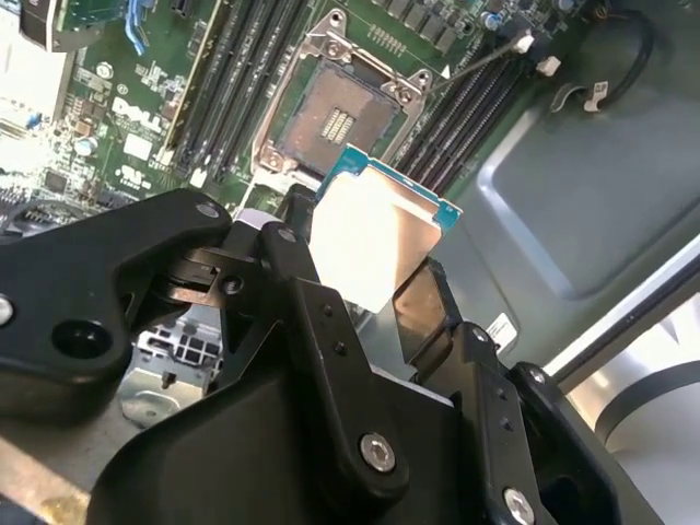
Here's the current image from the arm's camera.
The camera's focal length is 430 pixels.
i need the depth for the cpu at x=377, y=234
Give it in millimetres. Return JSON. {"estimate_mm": 143}
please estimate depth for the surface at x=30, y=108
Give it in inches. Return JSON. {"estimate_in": 9.1}
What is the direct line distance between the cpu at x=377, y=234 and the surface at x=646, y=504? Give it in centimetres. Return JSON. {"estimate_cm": 9.5}
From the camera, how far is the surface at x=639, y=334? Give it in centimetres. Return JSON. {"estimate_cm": 15.2}
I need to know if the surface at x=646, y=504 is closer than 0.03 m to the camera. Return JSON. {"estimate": false}
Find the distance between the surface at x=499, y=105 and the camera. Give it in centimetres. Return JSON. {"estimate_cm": 25.0}
